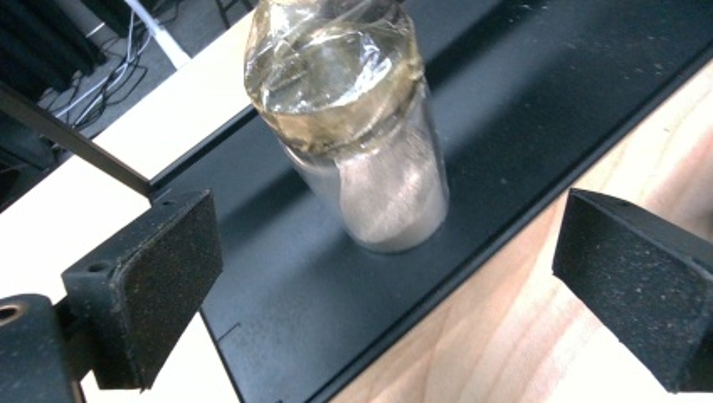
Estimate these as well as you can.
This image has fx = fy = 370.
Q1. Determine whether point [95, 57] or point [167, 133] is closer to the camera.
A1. Point [167, 133]

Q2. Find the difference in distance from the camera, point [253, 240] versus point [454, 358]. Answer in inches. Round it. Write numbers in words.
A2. Two inches

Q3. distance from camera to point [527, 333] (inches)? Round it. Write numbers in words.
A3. Seven inches

